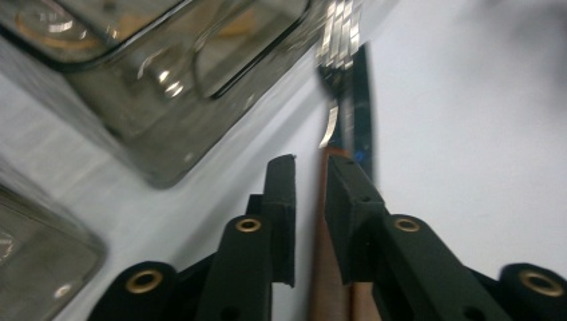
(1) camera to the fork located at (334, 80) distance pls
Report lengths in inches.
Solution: 7.1 in
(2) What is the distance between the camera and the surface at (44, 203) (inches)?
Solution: 5.1 in
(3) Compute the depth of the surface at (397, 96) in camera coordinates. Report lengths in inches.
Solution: 7.0 in
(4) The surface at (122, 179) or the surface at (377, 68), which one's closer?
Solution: The surface at (122, 179)
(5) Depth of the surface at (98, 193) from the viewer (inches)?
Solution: 5.3 in
